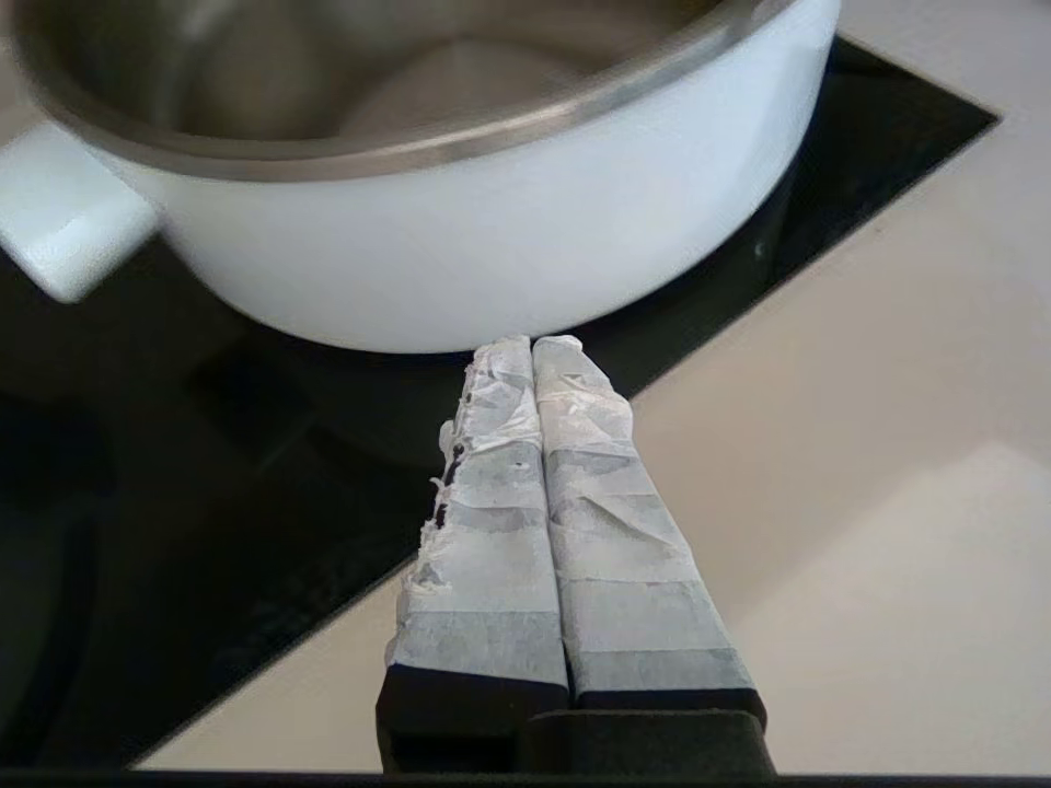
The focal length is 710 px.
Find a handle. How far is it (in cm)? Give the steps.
Pixel: (69, 220)
Edge pixels: (2, 147), (115, 267)
Span in pixels = sqrt((115 - 2)**2 + (267 - 147)**2) = 165 px
True span ~ 5.8 cm
Distance from the camera = focal length * true span / span in pixels = 710 * 5.8 / 165 = 25.0 cm
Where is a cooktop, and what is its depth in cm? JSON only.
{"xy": [157, 496], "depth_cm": 28.7}
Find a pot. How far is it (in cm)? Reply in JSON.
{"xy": [429, 173], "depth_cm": 19.5}
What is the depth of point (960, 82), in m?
0.31
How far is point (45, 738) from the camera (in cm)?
24.9
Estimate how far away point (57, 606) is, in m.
0.27
